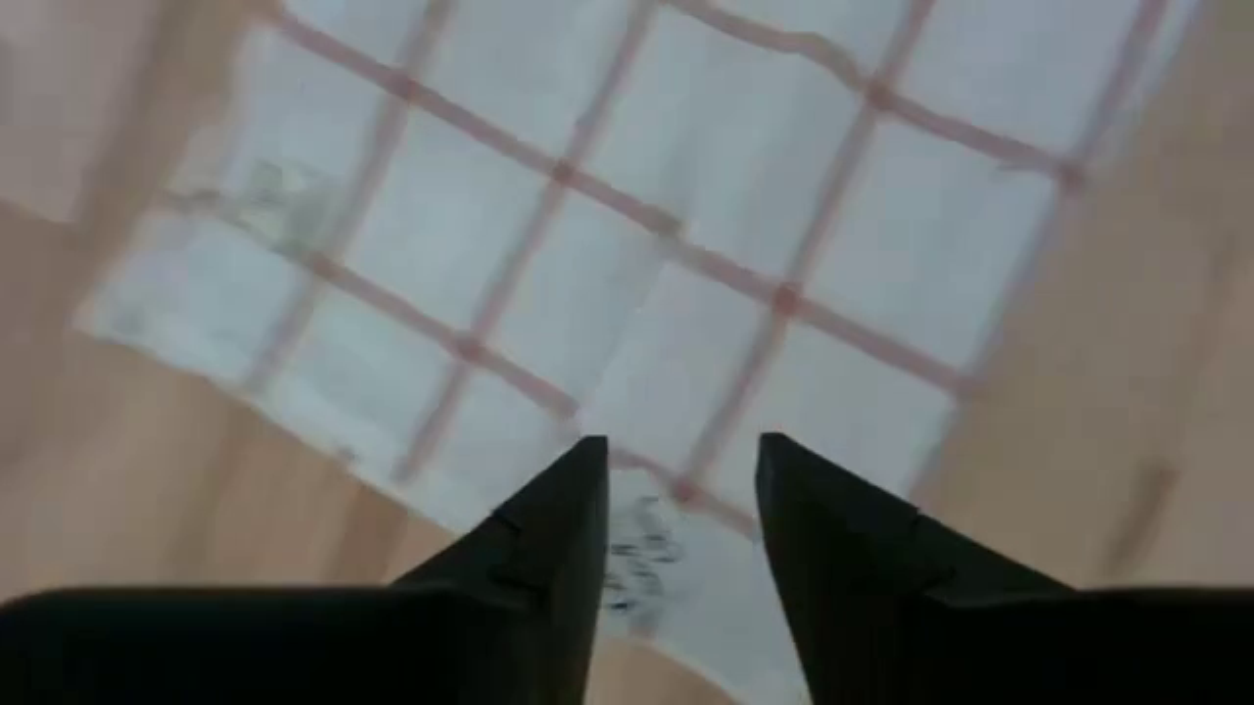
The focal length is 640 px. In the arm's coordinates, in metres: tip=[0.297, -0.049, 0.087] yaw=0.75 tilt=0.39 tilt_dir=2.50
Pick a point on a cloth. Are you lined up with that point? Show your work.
Cloth: pixel (655, 224)
Spot straight below the gripper: (687, 428)
Gap right in the picture ≈ -0.010 m
Gap up in the picture ≈ 0.065 m
Picture right, in the arm's axes = (cos(yaw), sin(yaw)) = (cos(0.75), sin(0.75)) = (0.732, 0.682)
Picture up, in the arm's axes = (-sin(yaw), cos(yaw)) = (-0.682, 0.732)
Move = gap right * picture right + gap up * picture up = -0.010 * (0.732, 0.682) + 0.065 * (-0.682, 0.732) = (-0.052, 0.041) m
Target = tip + move = (0.297, -0.049) + (-0.052, 0.041) = (0.245, -0.008) m
Length of the move = sqrt((-0.052)^2 + 0.041^2) = 0.066 m
Lined up (within 0.02 m)? 0.066 >= 0.02, so no
